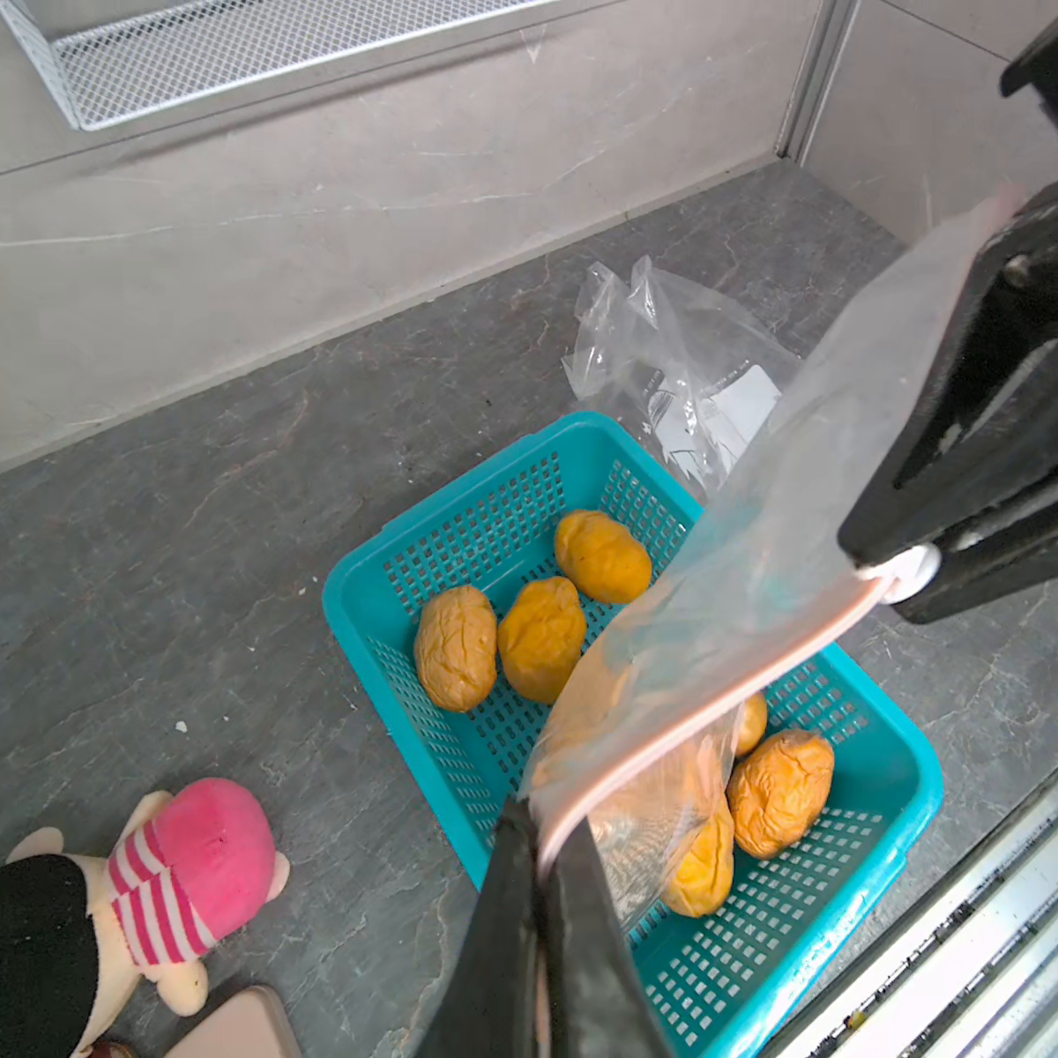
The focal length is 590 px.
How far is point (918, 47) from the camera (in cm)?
71.2
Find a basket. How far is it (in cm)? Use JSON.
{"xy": [726, 967], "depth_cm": 33.2}
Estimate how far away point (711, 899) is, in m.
0.37
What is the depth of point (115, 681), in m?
0.49
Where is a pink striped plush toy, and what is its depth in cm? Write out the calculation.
Pixel: (49, 938)
Endpoints: (55, 828), (123, 1006)
Span in the image = sqrt((123 - 55)^2 + (1006 - 828)^2) = 191 px
Physical span: about 11.8 cm
Depth = focal length * physical span / span in the image = 590 * 11.8 / 191 = 36.5 cm
